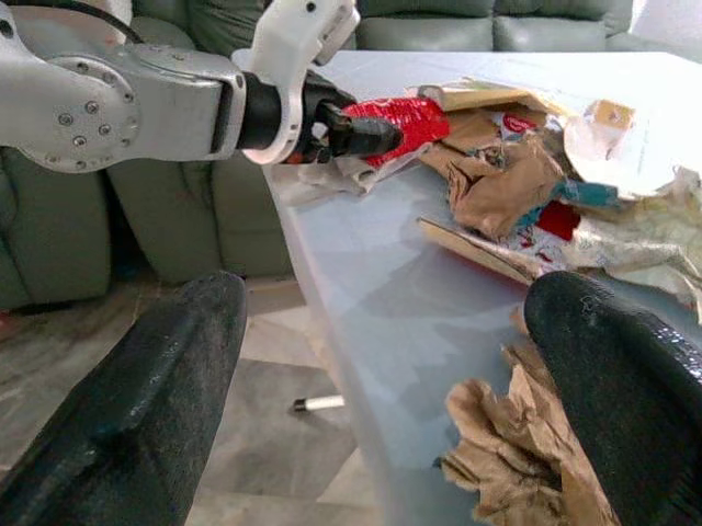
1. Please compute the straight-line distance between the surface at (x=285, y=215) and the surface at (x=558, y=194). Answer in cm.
16.8 cm
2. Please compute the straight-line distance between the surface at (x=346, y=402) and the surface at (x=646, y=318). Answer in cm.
14.4 cm
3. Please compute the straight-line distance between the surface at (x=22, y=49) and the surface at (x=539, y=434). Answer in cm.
24.3 cm
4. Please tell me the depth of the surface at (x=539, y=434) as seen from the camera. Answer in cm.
15.1 cm
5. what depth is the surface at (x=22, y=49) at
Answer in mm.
177 mm
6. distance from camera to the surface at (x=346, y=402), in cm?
19.5 cm
